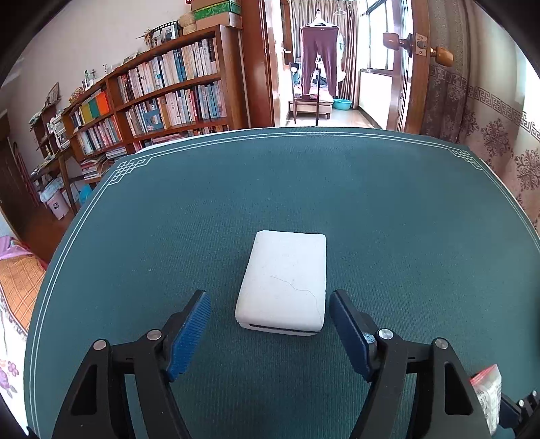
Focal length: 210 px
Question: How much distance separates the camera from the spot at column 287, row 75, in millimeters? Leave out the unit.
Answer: 2090

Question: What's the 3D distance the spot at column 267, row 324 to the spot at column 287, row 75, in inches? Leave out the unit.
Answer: 115.2

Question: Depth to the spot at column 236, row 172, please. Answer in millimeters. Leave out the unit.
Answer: 228

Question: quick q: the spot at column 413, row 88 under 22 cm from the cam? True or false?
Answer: false

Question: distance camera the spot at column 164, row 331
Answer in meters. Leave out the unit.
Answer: 0.074

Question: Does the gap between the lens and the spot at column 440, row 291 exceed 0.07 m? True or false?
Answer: true

